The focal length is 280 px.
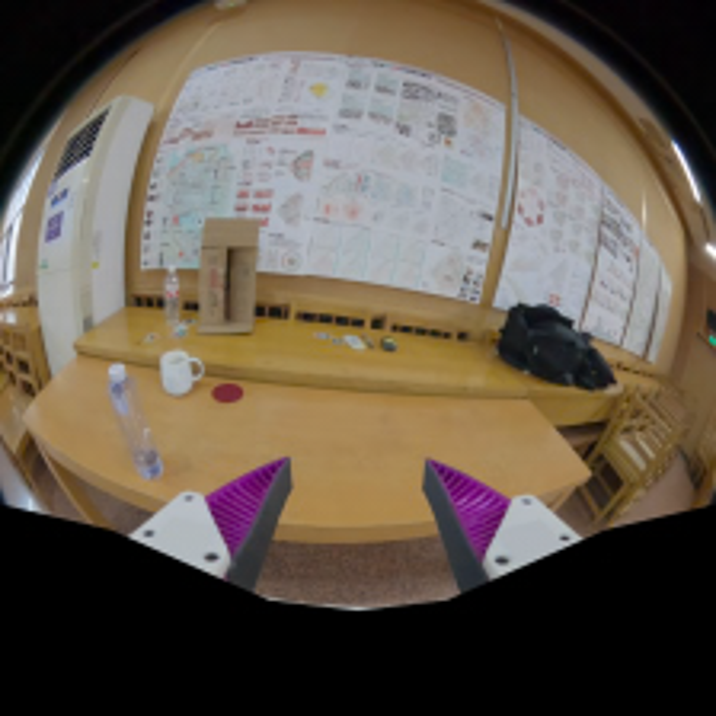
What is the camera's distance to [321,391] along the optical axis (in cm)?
79.6

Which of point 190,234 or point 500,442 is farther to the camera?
point 190,234

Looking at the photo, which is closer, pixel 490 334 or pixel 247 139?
pixel 247 139

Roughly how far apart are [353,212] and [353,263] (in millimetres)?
221

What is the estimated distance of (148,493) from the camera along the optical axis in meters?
0.354

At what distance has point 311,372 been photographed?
79.7 centimetres

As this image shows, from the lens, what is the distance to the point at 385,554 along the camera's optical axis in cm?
98.4

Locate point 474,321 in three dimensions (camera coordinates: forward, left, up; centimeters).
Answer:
(133.1, -59.1, 18.2)

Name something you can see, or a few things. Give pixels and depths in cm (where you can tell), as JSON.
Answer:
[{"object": "white mug", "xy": [180, 372], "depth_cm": 60.2}, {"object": "brown box", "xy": [231, 276], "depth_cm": 94.6}, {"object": "black bag", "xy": [554, 346], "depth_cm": 97.2}, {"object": "clear plastic water bottle", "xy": [132, 423]}]

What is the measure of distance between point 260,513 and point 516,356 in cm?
126.2

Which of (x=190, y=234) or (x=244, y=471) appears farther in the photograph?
(x=190, y=234)

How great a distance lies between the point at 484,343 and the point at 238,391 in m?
1.195

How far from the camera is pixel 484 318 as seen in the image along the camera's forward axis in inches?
52.40

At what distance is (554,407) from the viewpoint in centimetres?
103.7

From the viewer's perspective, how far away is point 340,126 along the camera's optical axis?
0.863 meters

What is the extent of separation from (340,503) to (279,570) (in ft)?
2.433

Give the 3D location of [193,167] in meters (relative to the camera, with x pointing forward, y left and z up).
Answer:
(0.841, 0.728, 0.835)

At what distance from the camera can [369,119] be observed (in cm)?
85.8
